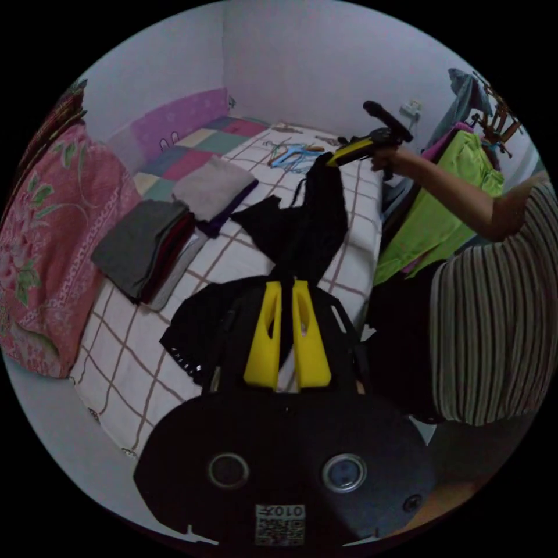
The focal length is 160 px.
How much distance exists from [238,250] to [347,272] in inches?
15.83

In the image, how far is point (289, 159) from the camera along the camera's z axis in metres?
0.83

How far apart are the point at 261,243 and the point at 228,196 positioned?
0.811 feet

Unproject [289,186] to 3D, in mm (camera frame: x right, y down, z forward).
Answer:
(41, -484, 723)

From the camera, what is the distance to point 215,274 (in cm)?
52.9

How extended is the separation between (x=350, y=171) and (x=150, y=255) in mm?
1112

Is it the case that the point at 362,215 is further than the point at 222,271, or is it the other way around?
the point at 362,215

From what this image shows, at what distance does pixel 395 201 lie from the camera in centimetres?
62.2

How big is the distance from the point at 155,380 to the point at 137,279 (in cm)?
32.4

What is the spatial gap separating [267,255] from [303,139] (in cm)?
116.4

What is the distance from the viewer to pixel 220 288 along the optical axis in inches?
18.71

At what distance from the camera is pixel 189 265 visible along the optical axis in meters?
0.54

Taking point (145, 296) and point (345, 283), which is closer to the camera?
point (145, 296)

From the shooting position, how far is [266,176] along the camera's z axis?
2.472 ft

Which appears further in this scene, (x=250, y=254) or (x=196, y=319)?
(x=250, y=254)

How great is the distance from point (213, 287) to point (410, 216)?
2.709ft

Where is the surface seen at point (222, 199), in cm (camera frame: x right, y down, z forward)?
(-22.6, -32.8, 56.2)

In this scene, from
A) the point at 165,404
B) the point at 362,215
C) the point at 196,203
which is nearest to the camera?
the point at 165,404

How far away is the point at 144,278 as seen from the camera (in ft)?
1.19

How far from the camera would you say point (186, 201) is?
1.705ft

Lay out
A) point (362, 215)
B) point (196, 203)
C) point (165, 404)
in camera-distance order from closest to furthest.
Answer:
point (165, 404)
point (196, 203)
point (362, 215)

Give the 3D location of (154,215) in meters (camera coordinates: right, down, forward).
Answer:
(-0.395, -0.213, 0.393)

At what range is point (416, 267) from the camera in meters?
0.70
